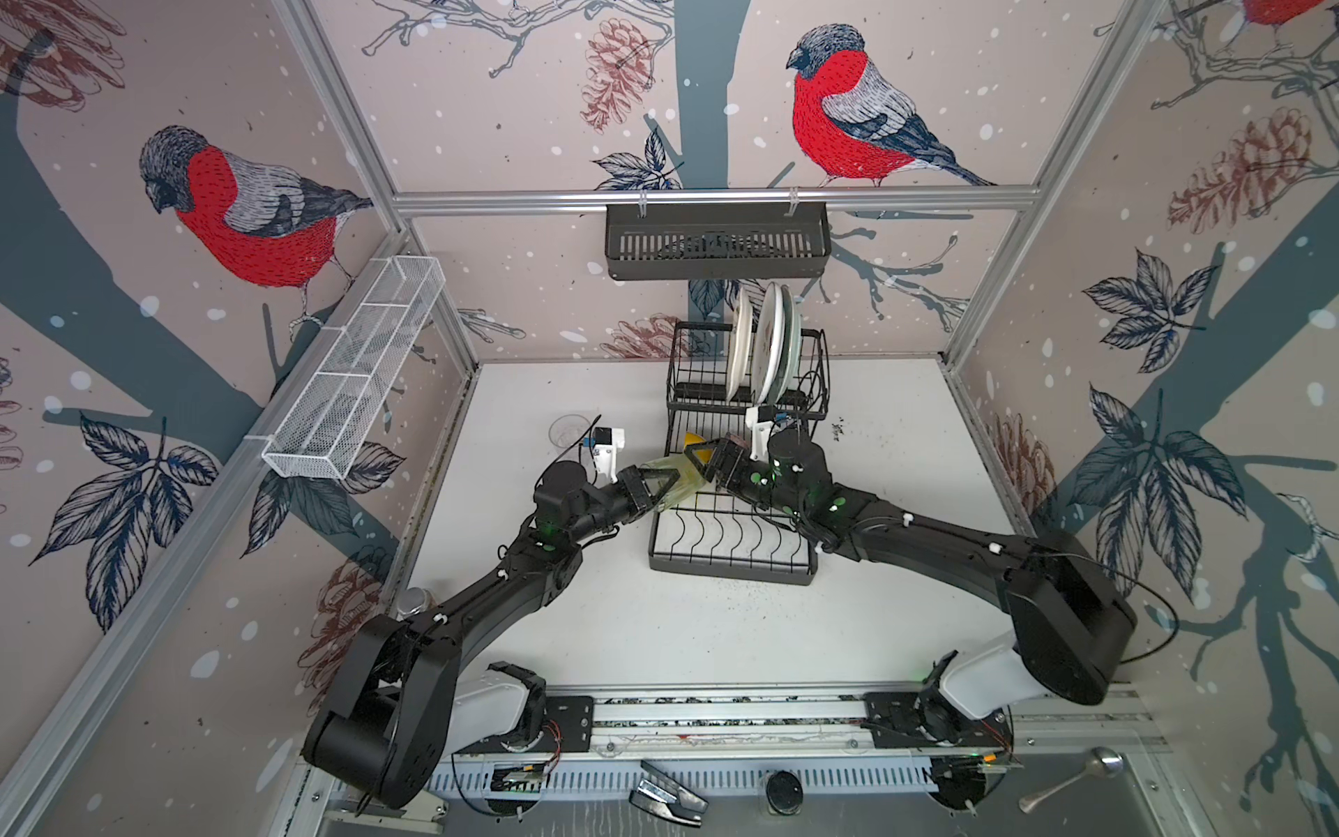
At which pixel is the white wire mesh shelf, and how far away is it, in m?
(362, 358), 0.811 m
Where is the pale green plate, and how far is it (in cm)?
(792, 323), 75.5 cm
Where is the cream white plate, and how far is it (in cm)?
(740, 345), 76.4 cm
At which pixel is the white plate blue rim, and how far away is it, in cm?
(768, 365), 75.7 cm
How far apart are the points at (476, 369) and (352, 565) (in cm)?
53.9
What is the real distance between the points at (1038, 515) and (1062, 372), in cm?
28.5
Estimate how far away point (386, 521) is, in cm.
95.3
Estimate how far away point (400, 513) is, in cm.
100.3
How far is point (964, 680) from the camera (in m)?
0.600
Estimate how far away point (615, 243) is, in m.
0.954
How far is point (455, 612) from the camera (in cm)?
48.8
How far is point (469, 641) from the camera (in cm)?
47.5
